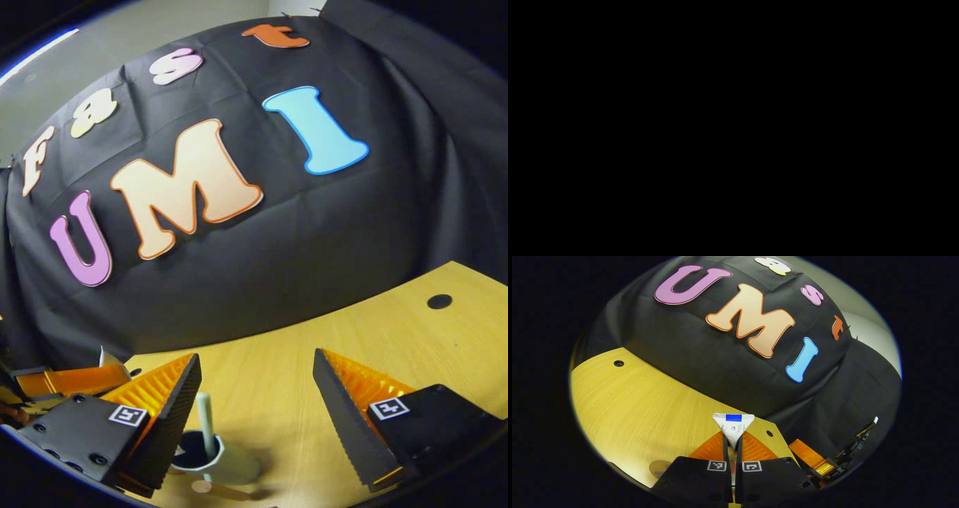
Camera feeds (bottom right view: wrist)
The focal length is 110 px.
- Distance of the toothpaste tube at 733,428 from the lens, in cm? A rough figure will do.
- Estimated at 12 cm.
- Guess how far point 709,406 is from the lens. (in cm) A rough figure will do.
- That's 50 cm.
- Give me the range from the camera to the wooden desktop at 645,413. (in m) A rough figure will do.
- 0.24 m or so.
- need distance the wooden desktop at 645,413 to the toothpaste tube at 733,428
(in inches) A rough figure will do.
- It's about 12 in.
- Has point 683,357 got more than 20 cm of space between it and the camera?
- yes
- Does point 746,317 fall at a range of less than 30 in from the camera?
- yes
